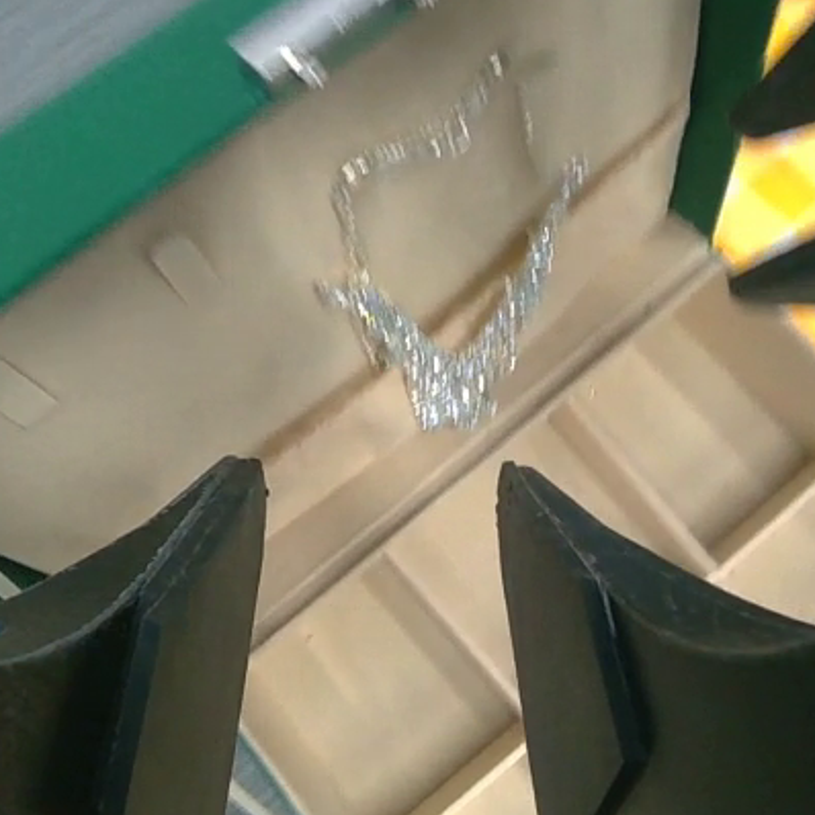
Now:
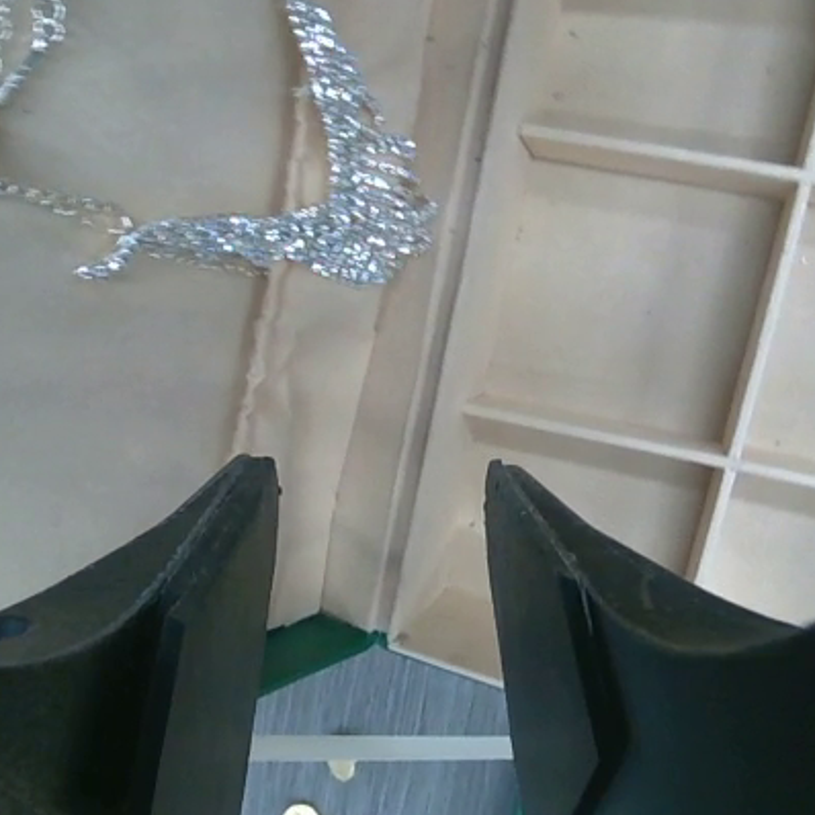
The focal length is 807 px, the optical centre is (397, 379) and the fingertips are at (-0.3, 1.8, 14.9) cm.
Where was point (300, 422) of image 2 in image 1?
[302, 475]
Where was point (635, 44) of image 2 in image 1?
[662, 402]
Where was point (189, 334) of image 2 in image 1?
[315, 368]
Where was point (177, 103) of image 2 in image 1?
[443, 228]
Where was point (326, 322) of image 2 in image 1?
[377, 425]
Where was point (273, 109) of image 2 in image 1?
[475, 276]
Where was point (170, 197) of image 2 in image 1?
[393, 282]
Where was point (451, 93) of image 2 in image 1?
[557, 349]
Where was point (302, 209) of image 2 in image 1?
[438, 348]
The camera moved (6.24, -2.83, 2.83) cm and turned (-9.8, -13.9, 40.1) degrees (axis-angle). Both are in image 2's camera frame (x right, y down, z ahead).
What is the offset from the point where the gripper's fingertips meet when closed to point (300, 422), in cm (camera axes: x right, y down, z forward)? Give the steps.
Same point in image 1: (302, 475)
Lens distortion: small
Without the rotation = (302, 475) rotated by (9.8, 13.9, -40.1) degrees = (521, 319)
Shift in x = 521 - 300 = 221 px
Pixels from centre = 521 - 397 = 124 px
Depth = (focal length · move right - pixels from centre · move ahead) / shift = (807 · 6.24 - 124 · 2.83) / 221 = (5035.68 - 350.92) / 221 = 4684.76 / 221 = 21.2 cm
Right of the camera = (x - centre x) · depth / focal length = (300 - 397) · 21.2 / 807 = -2.5 cm
Down from the camera = (y - centre y) · depth / focal length = (422 - 379) · 21.2 / 807 = 1.1 cm
Offset = (right, down, depth) - fingertips = (-2.5, 1.1, 21.2) - (-0.3, 1.8, 14.9) = (-2.2, -0.7, 6.3) cm
Between the fingers? no
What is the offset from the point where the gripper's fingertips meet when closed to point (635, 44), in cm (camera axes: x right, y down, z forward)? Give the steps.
Same point in image 1: (662, 402)
Lens distortion: small
Without the rotation = (662, 402) rotated by (9.8, 13.9, -40.1) degrees = (791, -8)
Shift in x = 791 - 635 = 156 px
Pixels from centre = 791 - 397 = 394 px
Depth = (focal length · move right - pixels from centre · move ahead) / shift = (807 · 6.24 - 394 · 2.83) / 156 = (5035.68 - 1115.02) / 156 = 3920.66 / 156 = 25.1 cm
Right of the camera = (x - centre x) · depth / focal length = (635 - 397) · 25.1 / 807 = 7.4 cm
Down from the camera = (y - centre y) · depth / focal length = (44 - 379) · 25.1 / 807 = -10.4 cm
Offset = (right, down, depth) - fingertips = (7.4, -10.4, 25.1) - (-0.3, 1.8, 14.9) = (7.7, -12.2, 10.2) cm
Between the fingers? no
